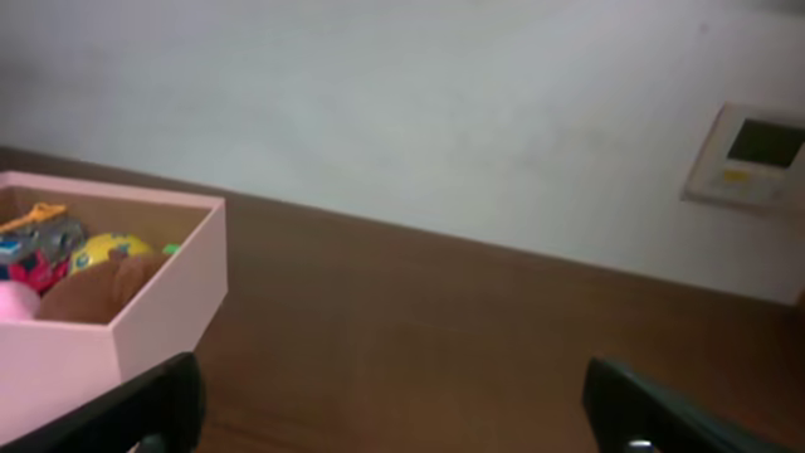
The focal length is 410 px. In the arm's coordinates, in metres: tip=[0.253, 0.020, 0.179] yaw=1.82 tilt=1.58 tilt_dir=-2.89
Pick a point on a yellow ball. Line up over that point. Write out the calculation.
Yellow ball: pixel (91, 253)
Where the gripper would land: below the picture
Error right in the picture ≈ -0.243 m
Error up in the picture ≈ 0.223 m
Picture right, in the arm's axes = (cos(yaw), sin(yaw)) = (cos(1.82), sin(1.82)) = (-0.247, 0.969)
Picture up, in the arm's axes = (-sin(yaw), cos(yaw)) = (-0.969, -0.247)
Move = error right · picture right + error up · picture up = -0.243 · (-0.247, 0.969) + 0.223 · (-0.969, -0.247) = (-0.156, -0.291) m
Target = tip + move = (0.253, 0.020) + (-0.156, -0.291) = (0.097, -0.271) m
Length of the move = √((-0.156)² + (-0.291)²) = 0.330 m
Lined up already (within 0.02 m)? 0.330 ≥ 0.02, so no
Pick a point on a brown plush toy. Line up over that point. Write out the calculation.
Brown plush toy: pixel (88, 297)
Where the gripper would land: below the picture
Error right in the picture ≈ -0.197 m
Error up in the picture ≈ 0.158 m
Picture right, in the arm's axes = (cos(yaw), sin(yaw)) = (cos(1.82), sin(1.82)) = (-0.247, 0.969)
Picture up, in the arm's axes = (-sin(yaw), cos(yaw)) = (-0.969, -0.247)
Move = error right · picture right + error up · picture up = -0.197 · (-0.247, 0.969) + 0.158 · (-0.969, -0.247) = (-0.104, -0.230) m
Target = tip + move = (0.253, 0.020) + (-0.104, -0.230) = (0.149, -0.210) m
Length of the move = √((-0.104)² + (-0.230)²) = 0.252 m
Lined up already (within 0.02 m)? 0.252 ≥ 0.02, so no
